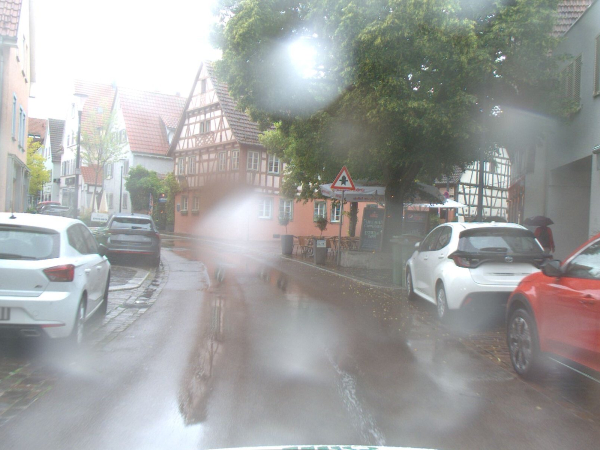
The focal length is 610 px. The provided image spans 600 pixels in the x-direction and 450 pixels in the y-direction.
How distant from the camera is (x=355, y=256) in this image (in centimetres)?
1886

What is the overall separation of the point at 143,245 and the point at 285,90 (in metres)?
6.35

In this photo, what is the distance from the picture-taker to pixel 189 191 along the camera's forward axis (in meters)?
40.7

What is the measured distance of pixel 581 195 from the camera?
61.1ft

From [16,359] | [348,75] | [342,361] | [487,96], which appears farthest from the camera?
[342,361]

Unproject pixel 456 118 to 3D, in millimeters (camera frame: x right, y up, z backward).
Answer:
(3923, 2556, -15186)

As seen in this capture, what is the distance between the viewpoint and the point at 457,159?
673 inches

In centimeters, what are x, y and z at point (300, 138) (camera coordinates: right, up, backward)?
(2, 332, -2450)

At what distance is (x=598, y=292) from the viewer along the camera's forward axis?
4787mm

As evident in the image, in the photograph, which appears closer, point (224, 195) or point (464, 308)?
point (464, 308)

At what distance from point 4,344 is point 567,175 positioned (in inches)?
671

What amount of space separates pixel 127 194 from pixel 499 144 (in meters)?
38.9

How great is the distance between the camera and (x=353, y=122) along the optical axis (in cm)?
1565

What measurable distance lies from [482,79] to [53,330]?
10961mm

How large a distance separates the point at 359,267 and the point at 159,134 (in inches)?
1407

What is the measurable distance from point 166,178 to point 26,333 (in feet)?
122

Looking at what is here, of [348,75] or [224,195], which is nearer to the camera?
[348,75]

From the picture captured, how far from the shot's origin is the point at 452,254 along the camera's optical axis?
30.0 ft

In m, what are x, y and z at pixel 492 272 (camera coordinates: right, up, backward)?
(2.79, -0.66, -8.78)

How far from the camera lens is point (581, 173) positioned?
1856 centimetres

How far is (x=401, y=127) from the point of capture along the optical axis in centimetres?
1514

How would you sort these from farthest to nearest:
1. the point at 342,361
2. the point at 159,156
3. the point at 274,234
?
the point at 159,156
the point at 274,234
the point at 342,361

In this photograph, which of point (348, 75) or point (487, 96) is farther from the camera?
point (487, 96)
